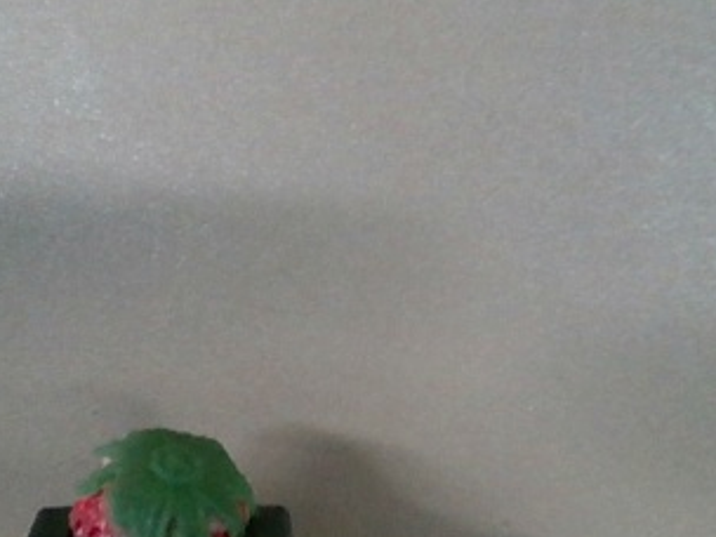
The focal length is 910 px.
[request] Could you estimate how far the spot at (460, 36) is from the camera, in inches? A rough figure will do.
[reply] Estimated at 7 inches.
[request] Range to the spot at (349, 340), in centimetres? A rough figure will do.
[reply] Approximately 19 centimetres.
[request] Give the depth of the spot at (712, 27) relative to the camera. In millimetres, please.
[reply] 177 millimetres from the camera.
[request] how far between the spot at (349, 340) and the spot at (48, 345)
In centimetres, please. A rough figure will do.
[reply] 7 centimetres or so.
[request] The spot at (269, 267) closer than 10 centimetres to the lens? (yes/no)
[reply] No
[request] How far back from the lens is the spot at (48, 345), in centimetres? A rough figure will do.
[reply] About 19 centimetres.
